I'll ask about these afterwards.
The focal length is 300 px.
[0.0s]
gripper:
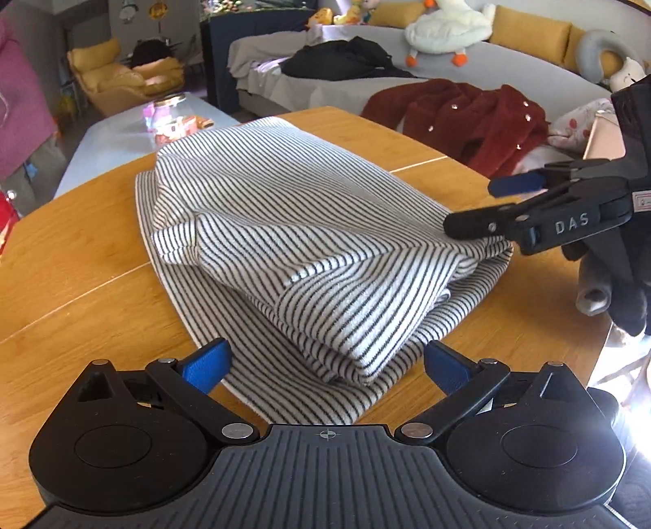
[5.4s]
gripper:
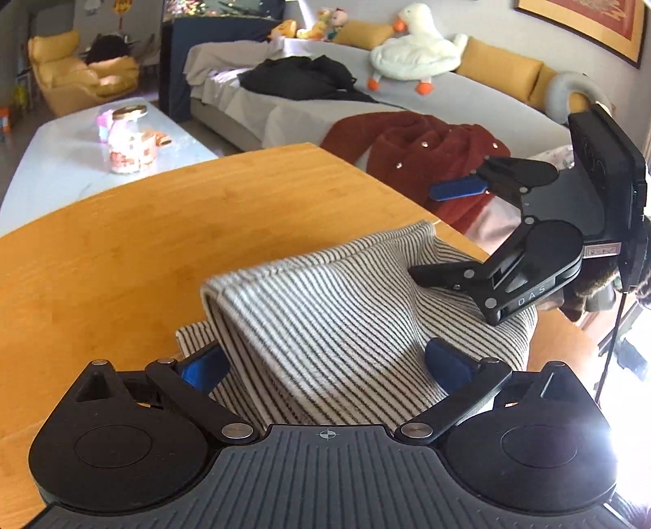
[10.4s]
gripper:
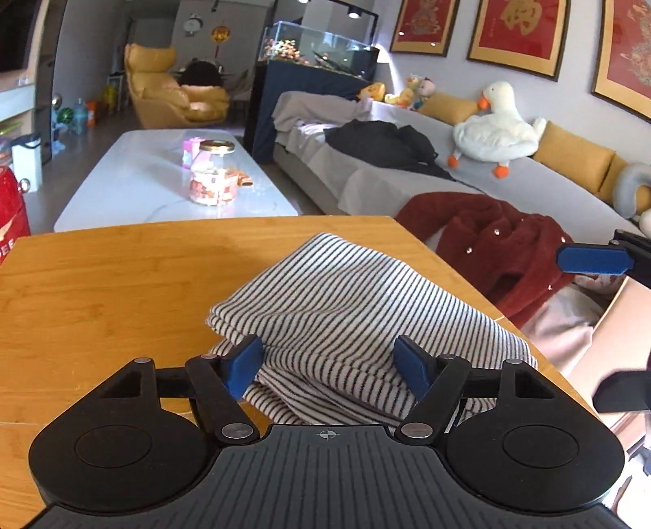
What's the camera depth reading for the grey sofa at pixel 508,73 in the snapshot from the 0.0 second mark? 0.960 m
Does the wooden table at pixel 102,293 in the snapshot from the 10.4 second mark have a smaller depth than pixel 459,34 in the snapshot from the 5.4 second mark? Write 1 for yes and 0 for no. 1
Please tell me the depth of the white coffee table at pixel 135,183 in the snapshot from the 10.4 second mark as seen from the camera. 0.703 m
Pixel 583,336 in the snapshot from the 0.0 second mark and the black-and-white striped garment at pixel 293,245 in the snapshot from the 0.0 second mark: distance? 0.221 m
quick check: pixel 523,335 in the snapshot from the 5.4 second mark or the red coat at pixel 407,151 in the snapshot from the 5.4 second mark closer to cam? pixel 523,335 in the snapshot from the 5.4 second mark
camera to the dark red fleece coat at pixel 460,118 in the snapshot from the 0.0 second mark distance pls 0.646 m
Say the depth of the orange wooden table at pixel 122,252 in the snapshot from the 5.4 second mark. 0.233 m
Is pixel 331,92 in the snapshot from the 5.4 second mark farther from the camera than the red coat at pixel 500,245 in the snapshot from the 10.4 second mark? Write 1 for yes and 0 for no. 1
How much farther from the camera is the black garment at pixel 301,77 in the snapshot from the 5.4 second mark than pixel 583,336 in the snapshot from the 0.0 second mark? 1.020 m
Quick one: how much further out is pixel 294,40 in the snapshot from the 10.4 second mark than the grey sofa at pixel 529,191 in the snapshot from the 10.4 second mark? 0.782 m
